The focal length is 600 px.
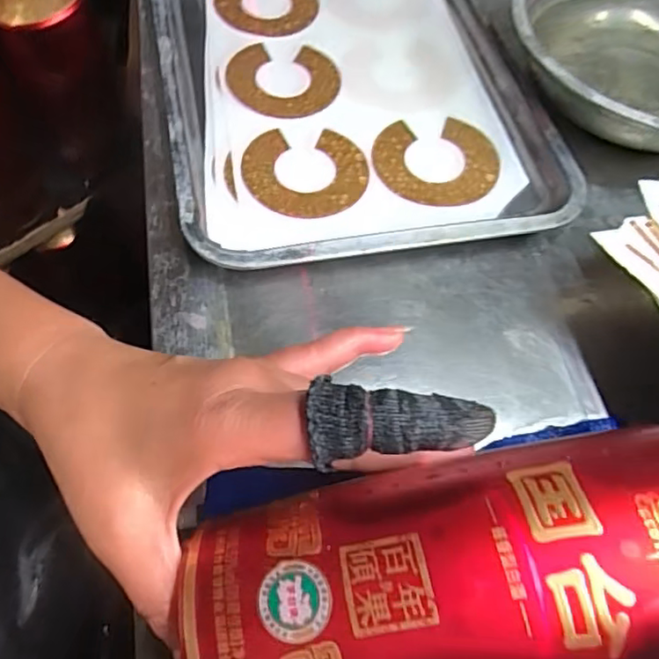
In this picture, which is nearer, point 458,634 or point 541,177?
point 458,634

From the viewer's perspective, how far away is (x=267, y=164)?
15.79 inches

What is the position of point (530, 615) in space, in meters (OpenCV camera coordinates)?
(0.053, 0.077, 0.170)

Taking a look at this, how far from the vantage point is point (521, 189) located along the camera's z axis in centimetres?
40.7

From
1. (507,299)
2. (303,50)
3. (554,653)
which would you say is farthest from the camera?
(303,50)

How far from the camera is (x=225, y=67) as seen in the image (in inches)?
17.37

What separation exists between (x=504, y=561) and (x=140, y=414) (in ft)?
0.403

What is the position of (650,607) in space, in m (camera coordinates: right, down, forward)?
(0.084, 0.074, 0.170)

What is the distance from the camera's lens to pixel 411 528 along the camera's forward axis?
0.608 ft

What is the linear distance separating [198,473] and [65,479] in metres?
0.052

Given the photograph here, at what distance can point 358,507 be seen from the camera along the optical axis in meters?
0.201

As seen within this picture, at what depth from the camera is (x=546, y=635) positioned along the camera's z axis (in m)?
0.170

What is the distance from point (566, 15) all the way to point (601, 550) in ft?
1.499

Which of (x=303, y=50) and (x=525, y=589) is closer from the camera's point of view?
(x=525, y=589)

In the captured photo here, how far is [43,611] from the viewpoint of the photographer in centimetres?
28.8

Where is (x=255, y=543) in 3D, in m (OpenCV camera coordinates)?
(-0.025, 0.071, 0.199)

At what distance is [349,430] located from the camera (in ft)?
0.615

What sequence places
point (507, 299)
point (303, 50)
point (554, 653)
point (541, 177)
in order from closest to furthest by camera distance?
point (554, 653) < point (507, 299) < point (541, 177) < point (303, 50)

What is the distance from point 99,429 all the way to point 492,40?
432 millimetres

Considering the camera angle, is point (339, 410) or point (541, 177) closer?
point (339, 410)

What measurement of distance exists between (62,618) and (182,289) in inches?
7.27

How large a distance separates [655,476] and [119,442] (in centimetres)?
16.9

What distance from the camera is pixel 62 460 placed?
0.210 meters
